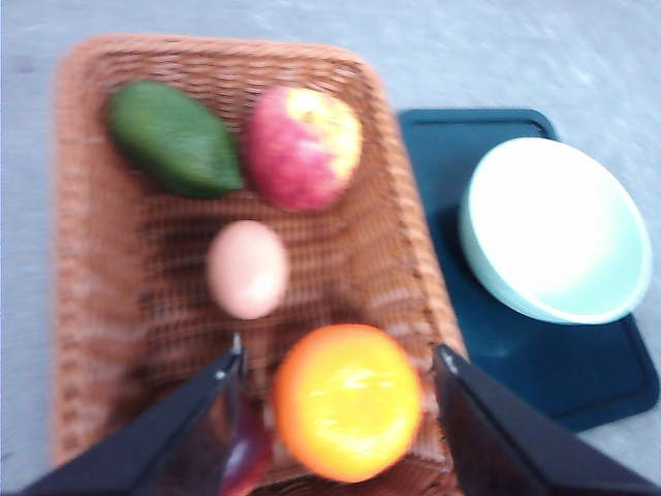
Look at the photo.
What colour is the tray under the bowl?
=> Dark teal blue
At what distance from the camera does the apple at (304,146) appear?
=> Approximately 10.5 inches.
How far apart are the apple at (304,146) and point (360,316) in real space, point to point?
=> Approximately 4.6 inches.
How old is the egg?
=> Can't tell from the photo
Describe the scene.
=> A brown wicker basket holds a green item, a red and yellow fruit, an egg, a bright orange fruit and a dark red item partly hidden by a gripper finger. To its right, a pale bowl sits on a dark tray. Both rest on a grey surface, and two dark gripper fingers reach in from the bottom.
I want to know how far the green fruit at (174,138) is from the camera.
=> Approximately 10.4 inches.
Find out if point (510,239) is farther than 19 inches from the camera
=> No.
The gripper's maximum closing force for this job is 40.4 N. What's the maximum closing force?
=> The maximum closing force is 40.4 N.
